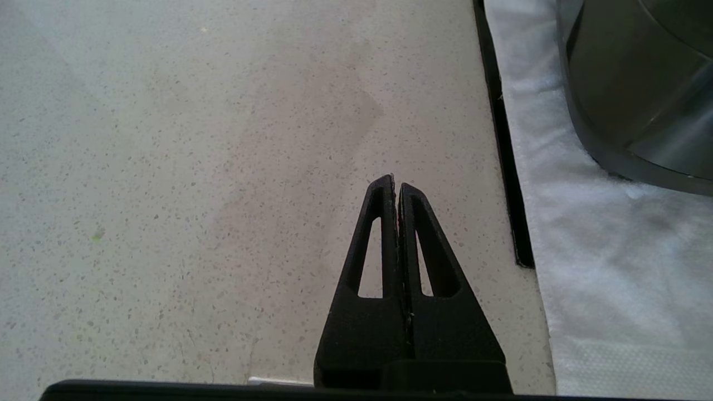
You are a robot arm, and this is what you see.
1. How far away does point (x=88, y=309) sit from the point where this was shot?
Around 278 millimetres.
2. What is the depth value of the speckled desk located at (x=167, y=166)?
Around 345 millimetres.
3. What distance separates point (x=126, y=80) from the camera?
Around 404 millimetres.
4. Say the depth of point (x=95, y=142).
Around 358 millimetres.
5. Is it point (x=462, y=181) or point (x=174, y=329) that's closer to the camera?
Point (x=174, y=329).
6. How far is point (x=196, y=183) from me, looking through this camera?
Around 336 millimetres.
